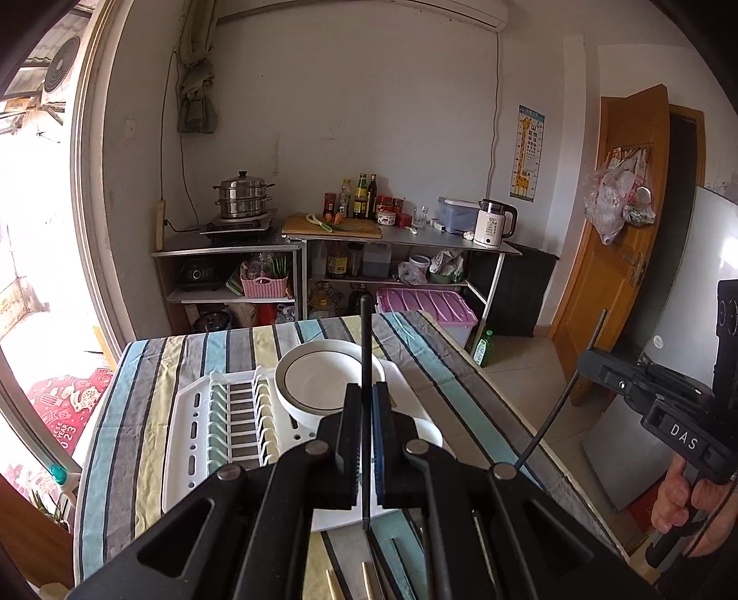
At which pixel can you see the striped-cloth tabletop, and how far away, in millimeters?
[152,369], 434 millimeters

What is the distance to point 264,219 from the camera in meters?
1.183

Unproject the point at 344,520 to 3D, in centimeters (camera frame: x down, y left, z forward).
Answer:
(23.1, 2.3, 26.3)

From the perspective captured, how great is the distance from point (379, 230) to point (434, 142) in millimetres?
717

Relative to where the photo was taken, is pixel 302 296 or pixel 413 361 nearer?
pixel 413 361

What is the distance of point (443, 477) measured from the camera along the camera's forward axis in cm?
6.6

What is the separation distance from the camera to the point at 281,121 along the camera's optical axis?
1.227m

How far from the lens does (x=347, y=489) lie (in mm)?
68

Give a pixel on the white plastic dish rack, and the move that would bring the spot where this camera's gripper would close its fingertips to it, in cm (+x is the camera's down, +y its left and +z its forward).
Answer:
(194, 416), offset (12.0, 26.6, 23.7)

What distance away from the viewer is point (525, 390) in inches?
57.65

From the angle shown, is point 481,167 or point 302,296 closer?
point 302,296

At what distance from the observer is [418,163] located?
1.446 metres

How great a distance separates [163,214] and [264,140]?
686 mm

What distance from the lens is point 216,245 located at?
1091 mm

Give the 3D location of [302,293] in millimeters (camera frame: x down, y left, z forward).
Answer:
(-110, 291, 1305)

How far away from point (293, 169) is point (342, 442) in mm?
1604

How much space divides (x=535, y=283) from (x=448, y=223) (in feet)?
2.775

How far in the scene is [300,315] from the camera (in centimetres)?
135.9
